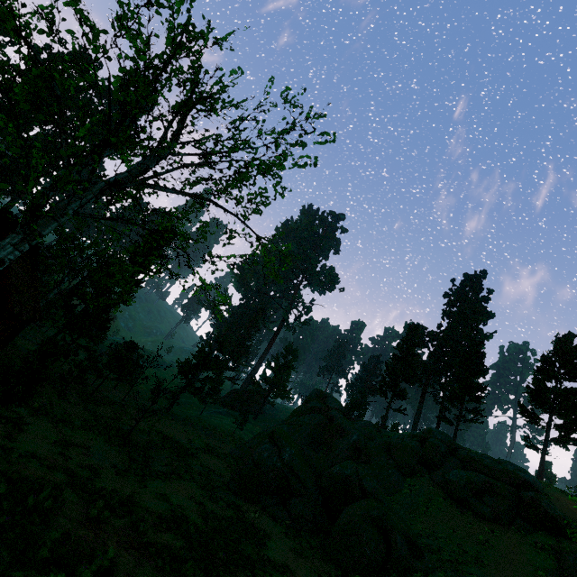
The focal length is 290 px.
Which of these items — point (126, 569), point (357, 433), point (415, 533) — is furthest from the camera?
point (357, 433)

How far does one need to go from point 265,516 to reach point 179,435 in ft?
45.5

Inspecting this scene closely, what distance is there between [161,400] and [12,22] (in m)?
52.6

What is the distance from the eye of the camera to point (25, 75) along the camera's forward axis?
1860 inches

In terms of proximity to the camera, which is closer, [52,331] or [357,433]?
[357,433]

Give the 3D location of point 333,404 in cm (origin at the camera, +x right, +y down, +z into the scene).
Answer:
(594, 1542, 3841)

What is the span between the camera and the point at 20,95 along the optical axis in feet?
25.9

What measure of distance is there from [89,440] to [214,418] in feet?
96.3

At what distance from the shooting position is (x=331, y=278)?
70188 millimetres

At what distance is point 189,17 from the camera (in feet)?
26.6

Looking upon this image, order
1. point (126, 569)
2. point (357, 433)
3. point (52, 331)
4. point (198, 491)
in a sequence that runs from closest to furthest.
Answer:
point (126, 569) → point (198, 491) → point (357, 433) → point (52, 331)

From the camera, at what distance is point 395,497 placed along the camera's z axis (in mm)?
24859

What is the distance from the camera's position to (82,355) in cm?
5206

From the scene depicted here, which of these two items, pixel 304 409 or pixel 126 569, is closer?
pixel 126 569

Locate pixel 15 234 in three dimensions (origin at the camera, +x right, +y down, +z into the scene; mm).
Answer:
(-8050, -1583, 8516)

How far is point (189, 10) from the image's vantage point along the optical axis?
801cm

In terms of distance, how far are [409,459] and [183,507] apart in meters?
22.3

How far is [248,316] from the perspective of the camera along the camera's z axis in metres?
70.2

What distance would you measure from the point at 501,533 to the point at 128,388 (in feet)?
162

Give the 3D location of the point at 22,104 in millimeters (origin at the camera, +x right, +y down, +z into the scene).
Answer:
(-7247, -5033, 7875)

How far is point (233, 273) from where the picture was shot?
3145 inches

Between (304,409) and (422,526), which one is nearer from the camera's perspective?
(422,526)

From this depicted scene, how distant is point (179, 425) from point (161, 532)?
2361 centimetres
